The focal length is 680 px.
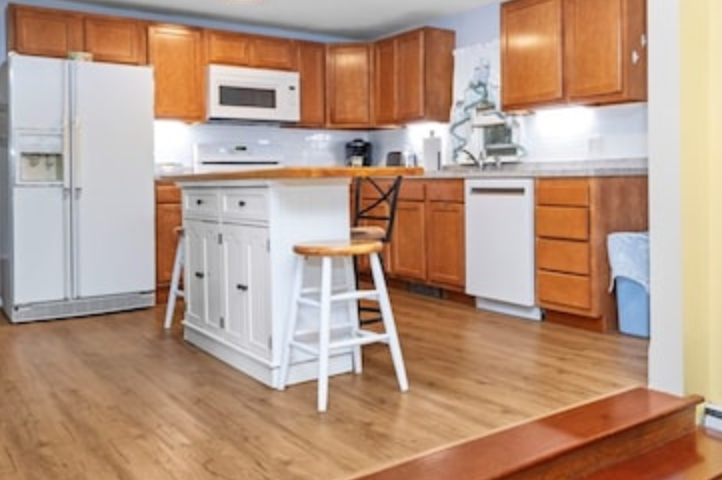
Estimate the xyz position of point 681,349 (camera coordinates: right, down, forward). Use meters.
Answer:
(1.20, 0.41, 2.45)

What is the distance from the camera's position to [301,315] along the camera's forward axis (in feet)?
9.76

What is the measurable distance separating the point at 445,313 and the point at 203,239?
5.20ft

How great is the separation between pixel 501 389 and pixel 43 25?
4.06m

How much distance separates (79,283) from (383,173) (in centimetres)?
283

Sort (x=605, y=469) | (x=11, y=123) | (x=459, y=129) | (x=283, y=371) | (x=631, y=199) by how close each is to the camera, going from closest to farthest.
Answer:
(x=605, y=469)
(x=283, y=371)
(x=631, y=199)
(x=11, y=123)
(x=459, y=129)

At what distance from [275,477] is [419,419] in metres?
0.59

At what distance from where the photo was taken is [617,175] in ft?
12.0

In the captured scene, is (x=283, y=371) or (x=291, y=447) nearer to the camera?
(x=291, y=447)

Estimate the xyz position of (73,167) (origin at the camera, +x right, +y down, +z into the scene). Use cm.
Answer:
(-182, -48, 466)

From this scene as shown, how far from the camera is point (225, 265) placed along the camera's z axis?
3339mm

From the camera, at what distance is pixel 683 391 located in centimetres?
247

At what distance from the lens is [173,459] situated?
2266 mm

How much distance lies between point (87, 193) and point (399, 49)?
265 cm

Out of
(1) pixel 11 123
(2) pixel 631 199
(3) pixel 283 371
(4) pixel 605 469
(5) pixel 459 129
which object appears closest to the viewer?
(4) pixel 605 469

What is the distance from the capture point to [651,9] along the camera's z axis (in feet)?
7.83

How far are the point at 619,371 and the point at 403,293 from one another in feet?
8.04

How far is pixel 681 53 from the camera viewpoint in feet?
7.61

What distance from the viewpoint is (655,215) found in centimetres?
248

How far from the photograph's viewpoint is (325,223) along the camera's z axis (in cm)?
295

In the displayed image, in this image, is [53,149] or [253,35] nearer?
[53,149]

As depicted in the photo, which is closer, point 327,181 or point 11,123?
point 327,181

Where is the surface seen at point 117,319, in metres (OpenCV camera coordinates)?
(-1.51, 0.48, 4.61)
